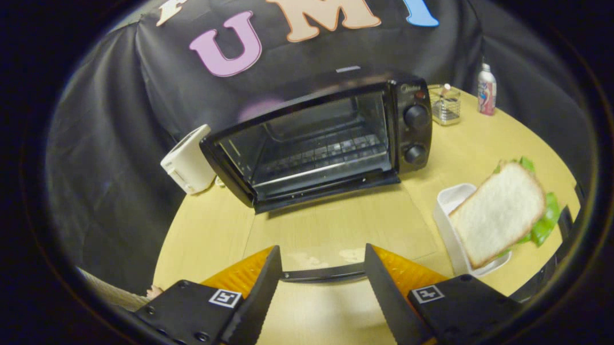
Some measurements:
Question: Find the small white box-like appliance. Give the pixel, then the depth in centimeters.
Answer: (187,160), 46.8 cm

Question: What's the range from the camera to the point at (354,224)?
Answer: 27.4 cm

